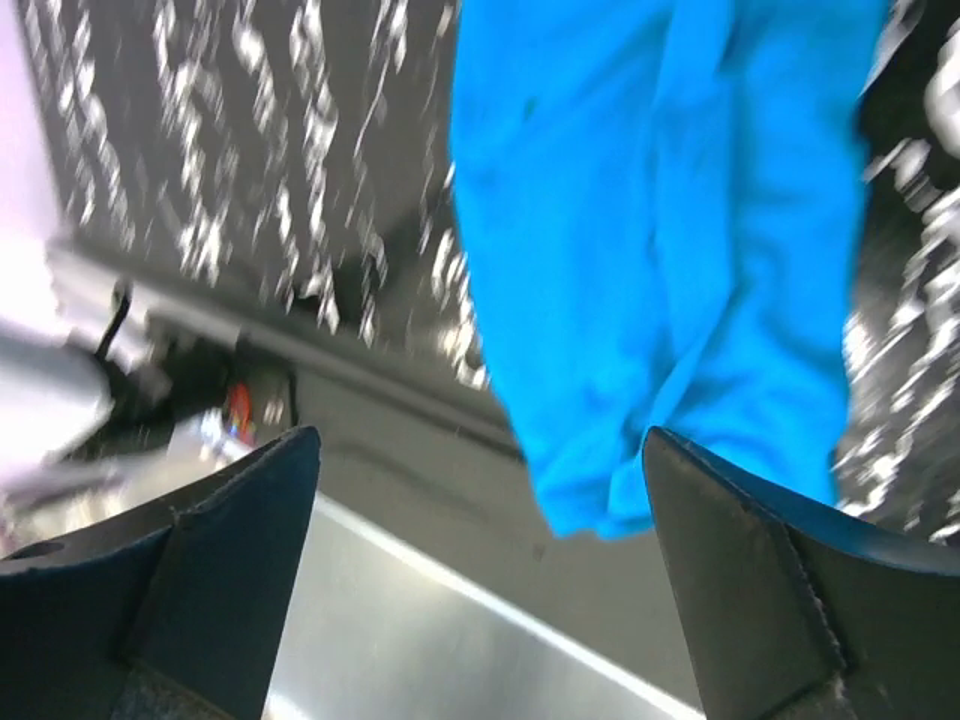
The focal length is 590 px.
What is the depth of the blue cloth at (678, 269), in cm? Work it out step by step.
True size: about 18.5 cm
Edge pixels: (470, 269), (854, 269)
Size in the image = 854 - 470 = 384 px
Distance = focal length * true size / size in the image = 590 * 18.5 / 384 = 28.4 cm
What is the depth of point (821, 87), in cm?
22.1
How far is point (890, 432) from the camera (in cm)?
25.1
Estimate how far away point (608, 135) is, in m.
0.27
